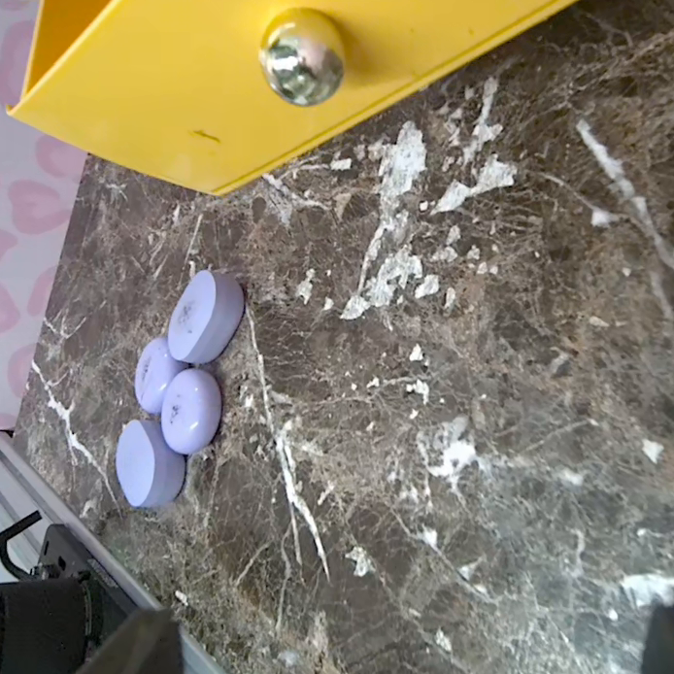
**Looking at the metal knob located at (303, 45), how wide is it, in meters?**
The breadth of the metal knob located at (303, 45) is about 0.02 m.

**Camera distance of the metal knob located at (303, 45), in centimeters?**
The metal knob located at (303, 45) appears at a camera distance of 17 cm.

